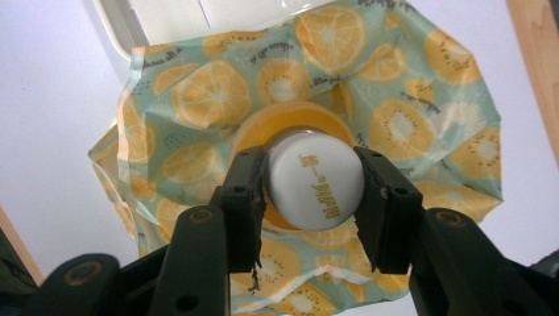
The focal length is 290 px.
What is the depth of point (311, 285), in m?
0.214
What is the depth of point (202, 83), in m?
0.169
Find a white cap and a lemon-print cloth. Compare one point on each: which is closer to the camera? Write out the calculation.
White cap: at (315, 181), depth ≈ 9.0 cm
Lemon-print cloth: at (360, 57), depth ≈ 20.4 cm
Depths: 9.0 < 20.4
Answer: white cap
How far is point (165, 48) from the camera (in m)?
0.188
